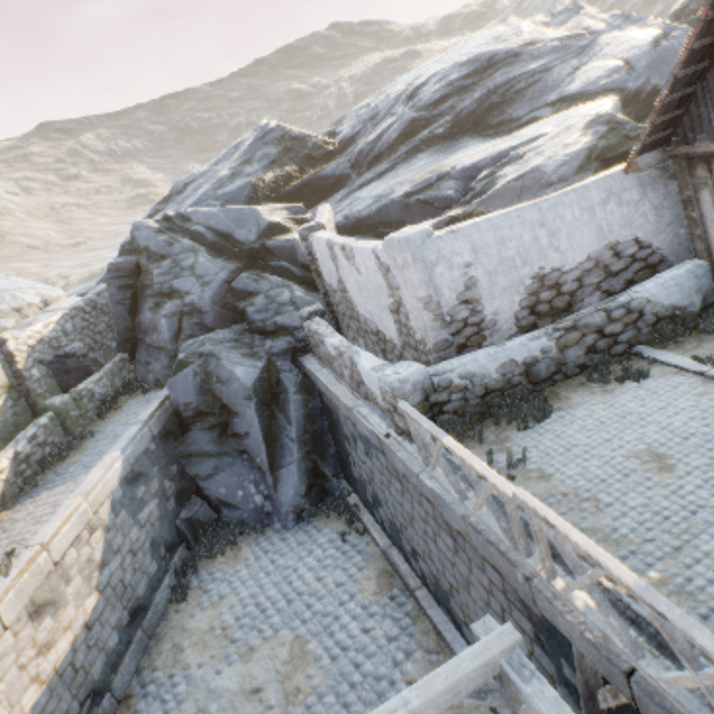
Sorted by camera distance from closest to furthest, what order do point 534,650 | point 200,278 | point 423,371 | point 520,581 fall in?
1. point 520,581
2. point 534,650
3. point 423,371
4. point 200,278

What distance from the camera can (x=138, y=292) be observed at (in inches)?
781

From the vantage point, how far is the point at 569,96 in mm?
20009

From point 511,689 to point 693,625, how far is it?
2.79 m

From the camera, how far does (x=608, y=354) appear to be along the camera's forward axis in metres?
10.8

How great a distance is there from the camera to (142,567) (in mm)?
14669

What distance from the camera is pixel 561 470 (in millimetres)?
8693

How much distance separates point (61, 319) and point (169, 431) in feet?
18.1

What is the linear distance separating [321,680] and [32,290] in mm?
20466

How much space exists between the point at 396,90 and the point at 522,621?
79.5ft

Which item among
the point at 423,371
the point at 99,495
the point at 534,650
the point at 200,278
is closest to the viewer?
the point at 534,650

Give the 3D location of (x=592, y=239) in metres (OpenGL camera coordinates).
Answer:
(4.11, 2.10, -10.66)

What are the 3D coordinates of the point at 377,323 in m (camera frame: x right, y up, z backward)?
(0.43, 0.81, -13.16)

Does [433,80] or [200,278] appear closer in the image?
[200,278]

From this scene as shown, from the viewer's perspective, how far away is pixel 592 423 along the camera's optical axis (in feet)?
30.8

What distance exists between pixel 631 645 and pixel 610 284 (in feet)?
22.0

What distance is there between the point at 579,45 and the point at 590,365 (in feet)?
56.9

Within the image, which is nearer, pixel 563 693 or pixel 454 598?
pixel 563 693

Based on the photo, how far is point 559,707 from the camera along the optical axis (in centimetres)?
620

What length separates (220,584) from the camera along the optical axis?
14968 millimetres

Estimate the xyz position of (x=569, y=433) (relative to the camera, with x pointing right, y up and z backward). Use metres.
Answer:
(3.10, -1.03, -9.38)

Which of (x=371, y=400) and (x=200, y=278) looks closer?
(x=371, y=400)

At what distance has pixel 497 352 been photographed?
10488 mm
